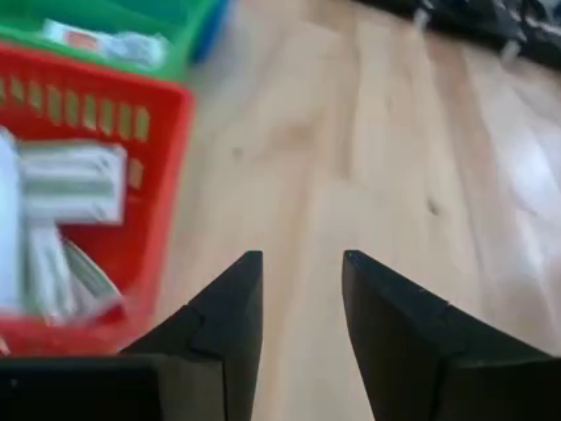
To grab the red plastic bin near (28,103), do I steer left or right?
Left, judging by the image.
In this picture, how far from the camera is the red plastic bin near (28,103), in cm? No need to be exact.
Roughly 17cm.
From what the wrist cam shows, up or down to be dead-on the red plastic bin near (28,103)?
Shift up, then it points at the red plastic bin near (28,103).
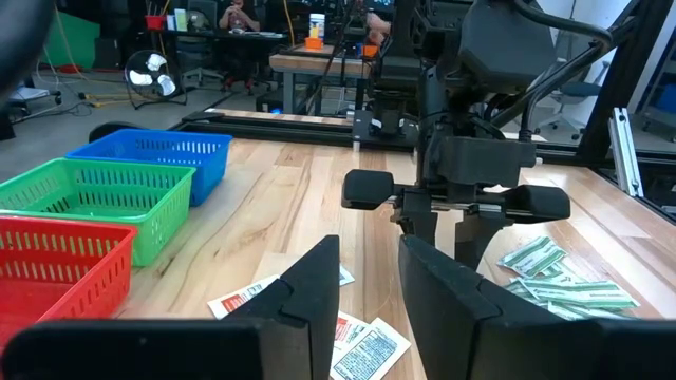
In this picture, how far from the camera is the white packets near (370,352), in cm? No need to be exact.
Roughly 24cm.
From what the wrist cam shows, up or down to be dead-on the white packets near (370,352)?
Shift down, then it points at the white packets near (370,352).
